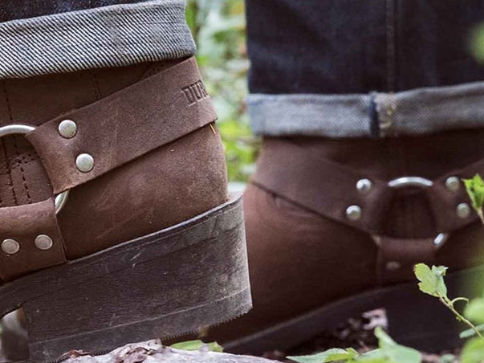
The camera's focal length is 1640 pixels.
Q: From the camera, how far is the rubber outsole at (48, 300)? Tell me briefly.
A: About 29.4 in.
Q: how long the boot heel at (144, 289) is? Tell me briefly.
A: Around 4.2 in long.
